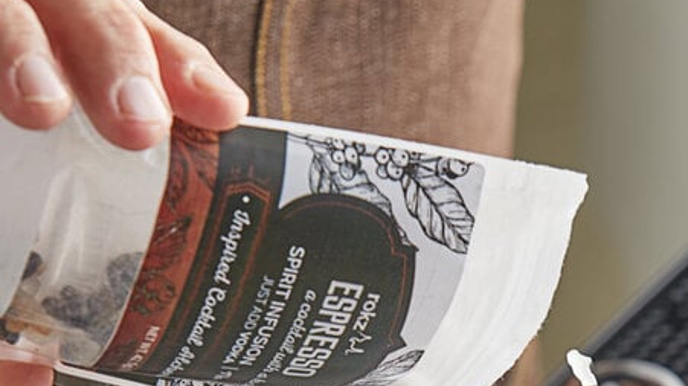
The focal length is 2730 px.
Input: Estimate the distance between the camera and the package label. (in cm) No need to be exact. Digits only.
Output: 66
